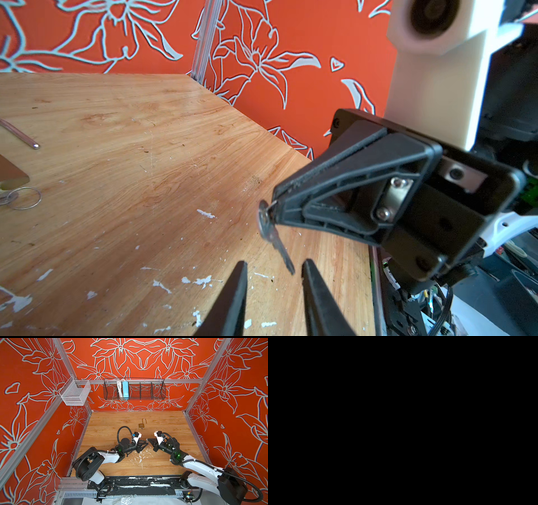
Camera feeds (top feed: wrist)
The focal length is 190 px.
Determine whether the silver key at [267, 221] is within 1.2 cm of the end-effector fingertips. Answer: no
